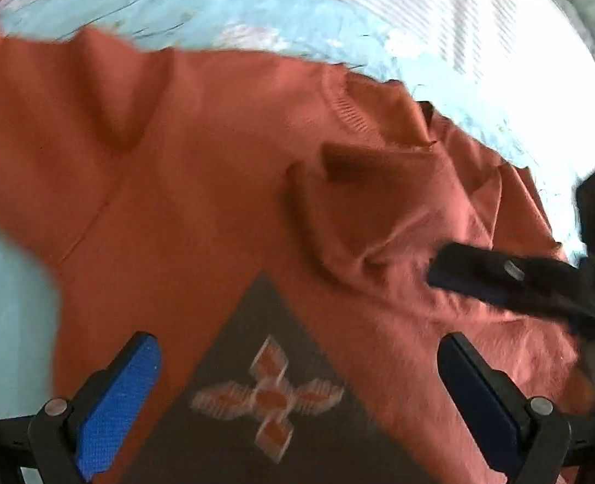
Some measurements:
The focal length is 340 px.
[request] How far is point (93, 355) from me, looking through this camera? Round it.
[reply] The depth is 14 cm.
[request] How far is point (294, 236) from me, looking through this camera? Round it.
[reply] The depth is 22 cm.
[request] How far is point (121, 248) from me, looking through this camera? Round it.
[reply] The depth is 17 cm.
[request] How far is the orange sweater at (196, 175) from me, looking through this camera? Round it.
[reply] The depth is 21 cm.
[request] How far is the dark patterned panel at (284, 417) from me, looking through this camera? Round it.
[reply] The depth is 16 cm.
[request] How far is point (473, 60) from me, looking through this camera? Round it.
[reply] The depth is 43 cm.
